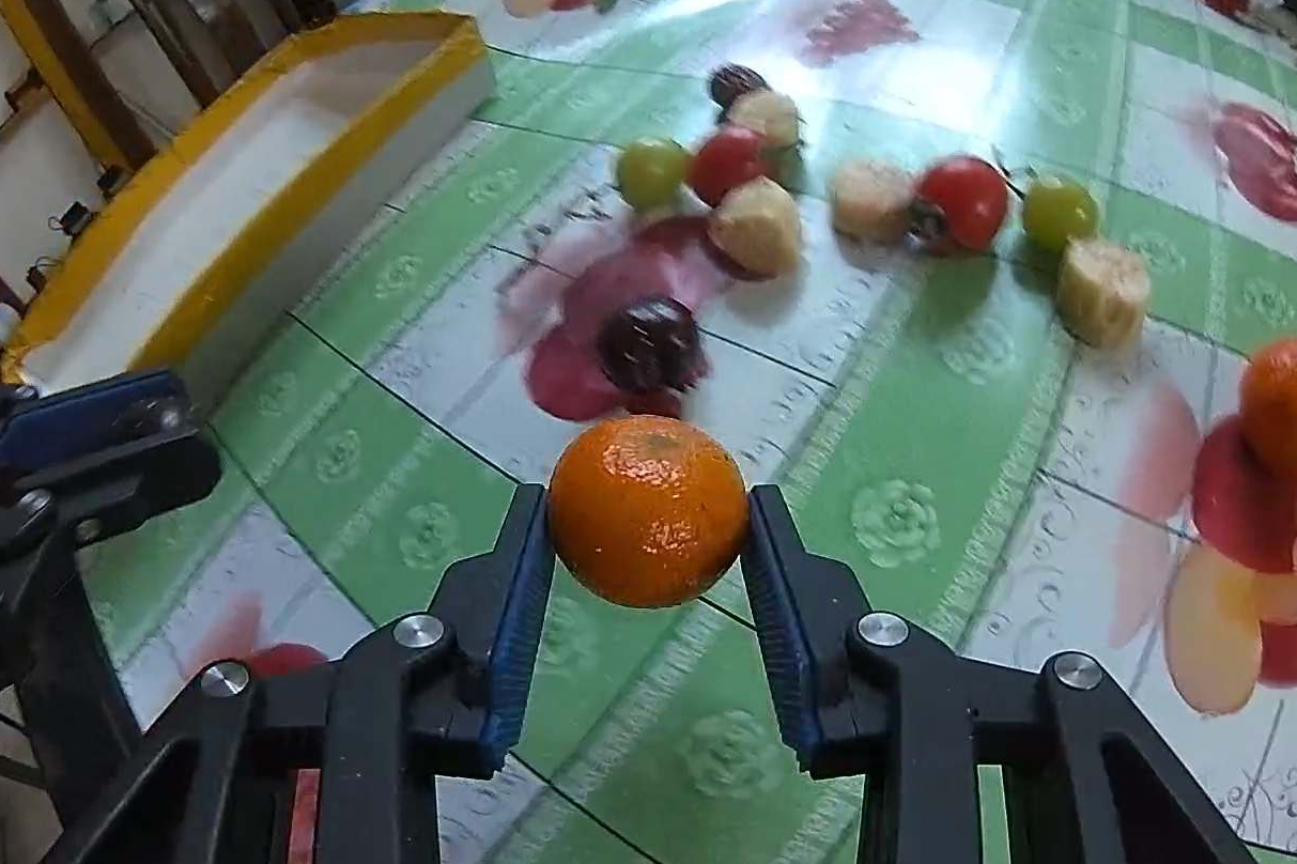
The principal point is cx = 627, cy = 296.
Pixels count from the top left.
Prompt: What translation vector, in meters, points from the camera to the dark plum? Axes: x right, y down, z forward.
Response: [0.004, 0.002, 0.173]

